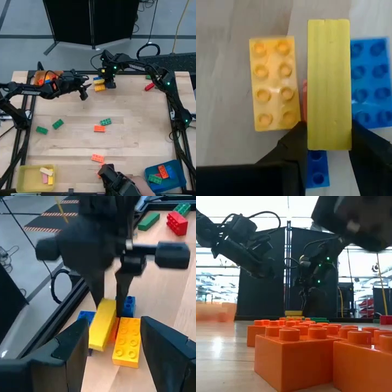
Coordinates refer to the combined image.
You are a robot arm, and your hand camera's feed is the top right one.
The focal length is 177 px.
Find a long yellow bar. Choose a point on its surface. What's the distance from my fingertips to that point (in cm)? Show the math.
Where the fingertips would meet: at (328, 129), depth ~ 10.9 cm
Long yellow bar: at (328, 84), depth ~ 9.4 cm
Ahead = object depth - fingertip depth = 9.4 - 10.9 = -1.5 cm
Right of the fingertips ~ -0.2 cm
Down from the fingertips ~ -2.6 cm
Distance = sqrt(ahead**2 + right**2 + down**2) = sqrt((-1.5)**2 + (-0.2)**2 + (-2.6)**2) = 3.0 cm
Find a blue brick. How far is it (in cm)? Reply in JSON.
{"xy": [374, 81], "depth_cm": 11.9}
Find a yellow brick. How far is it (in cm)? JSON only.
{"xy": [275, 82], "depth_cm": 11.8}
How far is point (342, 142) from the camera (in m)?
0.092
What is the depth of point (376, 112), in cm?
11.8
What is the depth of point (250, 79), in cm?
13.7
